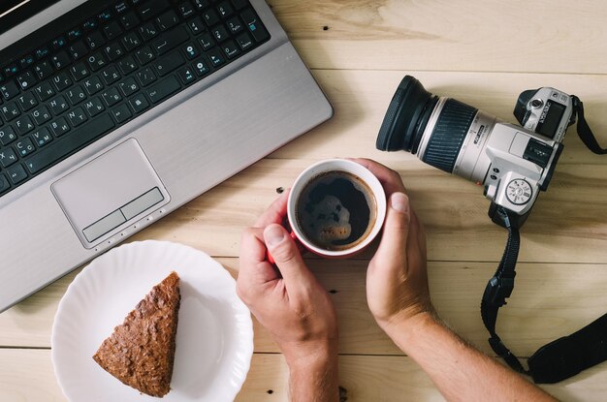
the white coffee cup aperture needed	8.5 centimetres
physical length of the laptop key at (69,143)	8.9 centimetres
the dslr camera grip opening	11.7 centimetres
the camera lens at (427,120) width	7.4 centimetres
the slice of cake estimated length	11.2 centimetres
the slice of cake range from camera	79.8 centimetres
